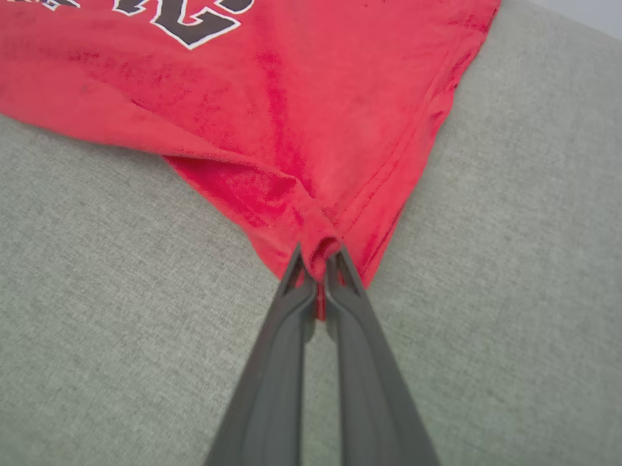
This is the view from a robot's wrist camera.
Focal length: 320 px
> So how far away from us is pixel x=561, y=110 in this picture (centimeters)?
19.2
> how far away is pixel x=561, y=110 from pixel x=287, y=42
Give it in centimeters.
17.6
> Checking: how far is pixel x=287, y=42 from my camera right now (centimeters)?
18.6
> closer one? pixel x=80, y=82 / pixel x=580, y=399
pixel x=580, y=399
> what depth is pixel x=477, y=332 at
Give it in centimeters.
13.6
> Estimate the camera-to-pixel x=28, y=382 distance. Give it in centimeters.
12.6
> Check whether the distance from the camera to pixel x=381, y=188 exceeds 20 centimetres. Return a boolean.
false
